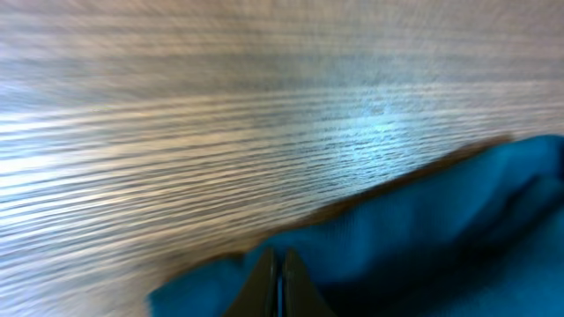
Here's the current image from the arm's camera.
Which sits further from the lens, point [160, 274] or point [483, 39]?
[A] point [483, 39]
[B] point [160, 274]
A
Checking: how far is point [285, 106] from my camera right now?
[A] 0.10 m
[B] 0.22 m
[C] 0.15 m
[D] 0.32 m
A
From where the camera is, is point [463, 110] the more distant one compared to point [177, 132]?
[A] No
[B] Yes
B
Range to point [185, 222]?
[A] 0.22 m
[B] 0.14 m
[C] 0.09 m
C
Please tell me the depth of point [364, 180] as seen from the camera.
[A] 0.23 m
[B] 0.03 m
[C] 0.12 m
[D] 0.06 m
C
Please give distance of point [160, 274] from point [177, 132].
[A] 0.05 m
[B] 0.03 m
A
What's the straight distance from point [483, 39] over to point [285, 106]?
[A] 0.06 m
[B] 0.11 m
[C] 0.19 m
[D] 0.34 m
B
